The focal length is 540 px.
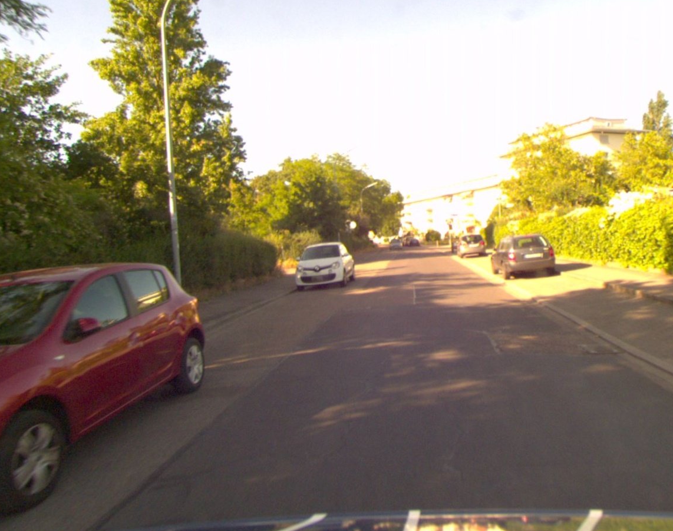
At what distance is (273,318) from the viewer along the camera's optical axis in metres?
13.0

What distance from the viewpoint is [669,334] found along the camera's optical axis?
24.6 feet

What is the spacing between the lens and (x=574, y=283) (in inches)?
582

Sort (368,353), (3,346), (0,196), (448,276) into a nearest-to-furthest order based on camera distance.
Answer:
(3,346) < (368,353) < (0,196) < (448,276)

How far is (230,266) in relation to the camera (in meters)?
18.4

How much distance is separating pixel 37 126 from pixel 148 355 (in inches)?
518

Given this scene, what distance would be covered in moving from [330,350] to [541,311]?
5.19 metres

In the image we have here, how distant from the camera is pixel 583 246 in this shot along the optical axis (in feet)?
65.1

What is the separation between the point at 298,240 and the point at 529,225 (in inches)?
557

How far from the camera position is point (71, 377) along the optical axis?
4.33 m

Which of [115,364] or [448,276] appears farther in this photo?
[448,276]

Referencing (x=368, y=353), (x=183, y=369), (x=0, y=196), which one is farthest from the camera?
(x=0, y=196)

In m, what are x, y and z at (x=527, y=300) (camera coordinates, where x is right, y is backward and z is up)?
(4.87, -12.92, -0.89)

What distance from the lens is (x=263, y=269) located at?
21974 mm

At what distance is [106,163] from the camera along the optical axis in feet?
51.7

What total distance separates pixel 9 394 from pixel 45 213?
853cm

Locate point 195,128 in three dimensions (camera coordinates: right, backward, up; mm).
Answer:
(-9301, -38687, 9532)

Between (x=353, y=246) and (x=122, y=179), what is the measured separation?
38166 millimetres

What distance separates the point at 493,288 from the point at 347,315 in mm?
6058

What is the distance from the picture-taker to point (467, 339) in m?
8.43

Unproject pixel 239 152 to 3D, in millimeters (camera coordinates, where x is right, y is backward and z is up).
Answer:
(-5707, -34560, 7095)

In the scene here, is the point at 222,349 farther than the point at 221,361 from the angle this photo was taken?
Yes

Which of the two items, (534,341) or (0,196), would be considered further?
(0,196)
